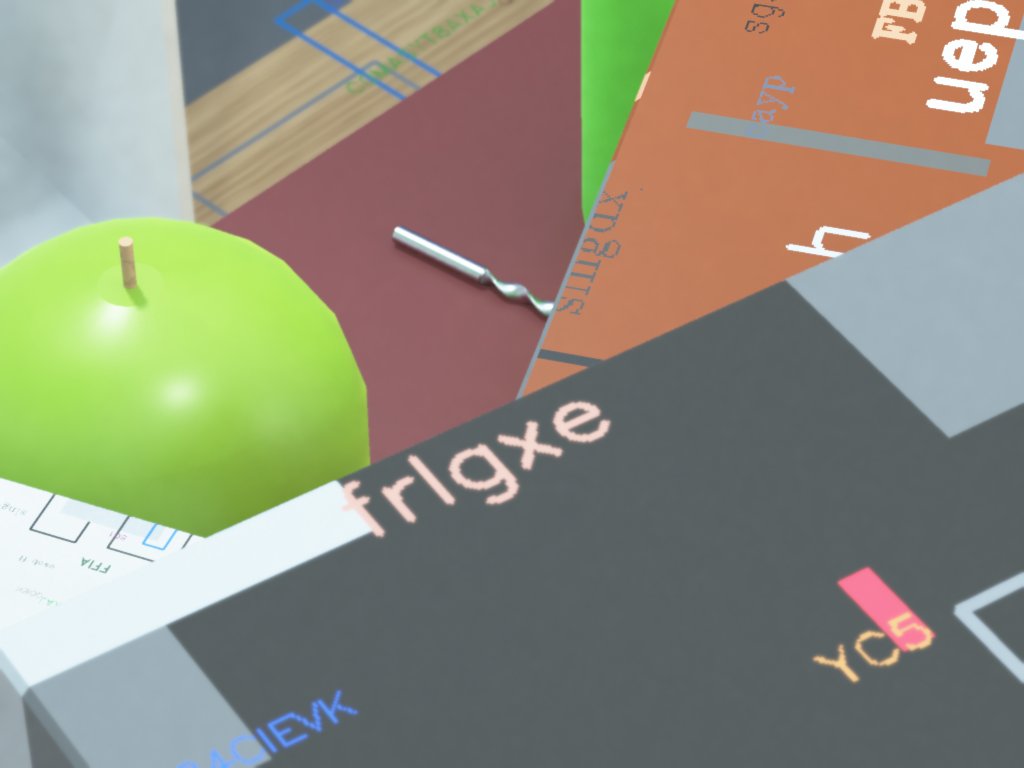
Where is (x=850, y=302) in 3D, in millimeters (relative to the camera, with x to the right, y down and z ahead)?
(31, -7, 378)

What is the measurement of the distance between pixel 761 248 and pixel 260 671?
20.0 centimetres

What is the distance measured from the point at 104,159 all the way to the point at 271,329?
119.1cm

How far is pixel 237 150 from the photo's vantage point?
2011mm

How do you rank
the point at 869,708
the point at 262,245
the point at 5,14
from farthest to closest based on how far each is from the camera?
the point at 5,14
the point at 262,245
the point at 869,708

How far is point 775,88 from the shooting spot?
1.828ft

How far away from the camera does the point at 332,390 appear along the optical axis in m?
0.744

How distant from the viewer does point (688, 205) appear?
21.26 inches

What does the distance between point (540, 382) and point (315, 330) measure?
23.5 cm

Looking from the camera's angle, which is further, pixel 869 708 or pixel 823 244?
pixel 823 244

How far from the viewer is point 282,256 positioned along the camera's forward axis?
857mm

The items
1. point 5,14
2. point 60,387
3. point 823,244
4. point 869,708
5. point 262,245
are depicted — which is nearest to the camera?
point 869,708

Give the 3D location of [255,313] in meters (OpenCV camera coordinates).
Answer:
(-0.046, -0.013, 0.738)

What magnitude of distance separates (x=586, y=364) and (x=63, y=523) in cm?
19.9

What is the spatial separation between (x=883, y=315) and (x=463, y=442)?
41 mm

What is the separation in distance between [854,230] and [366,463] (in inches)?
9.36

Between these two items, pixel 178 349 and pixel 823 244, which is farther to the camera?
pixel 178 349

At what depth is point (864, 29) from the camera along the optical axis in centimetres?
56.6

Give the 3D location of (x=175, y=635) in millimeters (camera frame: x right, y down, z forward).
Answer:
(-28, 21, 348)

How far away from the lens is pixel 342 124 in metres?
2.024

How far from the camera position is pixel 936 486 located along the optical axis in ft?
1.181

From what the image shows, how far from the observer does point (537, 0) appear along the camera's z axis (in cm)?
209.4
